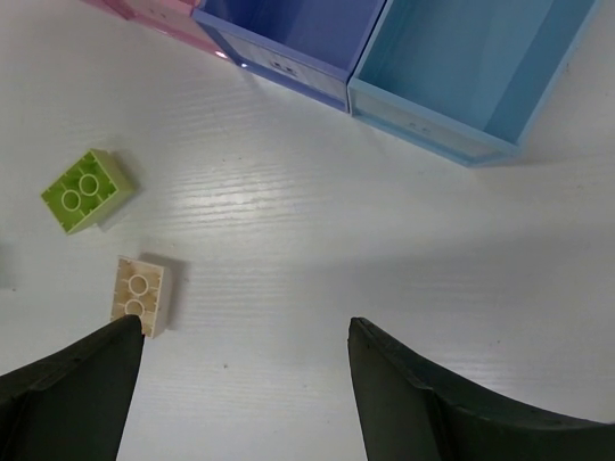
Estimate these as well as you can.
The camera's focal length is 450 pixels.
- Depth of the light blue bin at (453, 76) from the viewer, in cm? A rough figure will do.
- Roughly 24 cm.
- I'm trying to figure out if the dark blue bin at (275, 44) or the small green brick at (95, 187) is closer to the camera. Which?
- The dark blue bin.
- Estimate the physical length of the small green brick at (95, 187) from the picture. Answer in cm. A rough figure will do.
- Roughly 5 cm.
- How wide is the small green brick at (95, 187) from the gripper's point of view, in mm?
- Roughly 36 mm.
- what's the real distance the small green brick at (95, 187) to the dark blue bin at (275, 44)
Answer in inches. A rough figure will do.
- Roughly 6 in.
